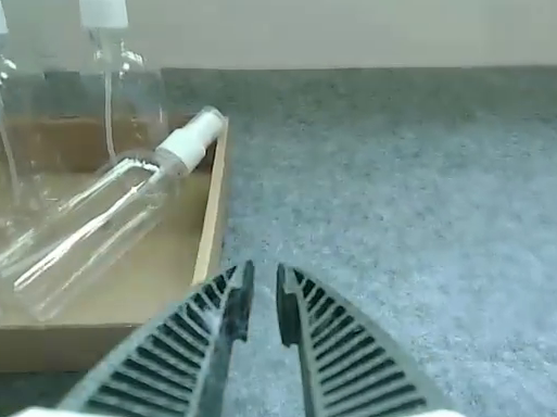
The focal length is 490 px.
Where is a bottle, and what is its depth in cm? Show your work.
Pixel: (96, 227)
Endpoints: (16, 294), (224, 119)
Span in the image = √((224 − 16)² + (294 − 119)²) = 272 px
Real span ≈ 14.3 cm
Distance from the camera = focal length × real span ÷ span in the image = 490 × 14.3 ÷ 272 = 25.8 cm
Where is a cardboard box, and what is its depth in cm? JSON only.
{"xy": [173, 260], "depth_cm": 26.4}
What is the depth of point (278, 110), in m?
0.40
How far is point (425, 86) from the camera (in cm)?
43.1
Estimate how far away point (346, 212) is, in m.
0.30
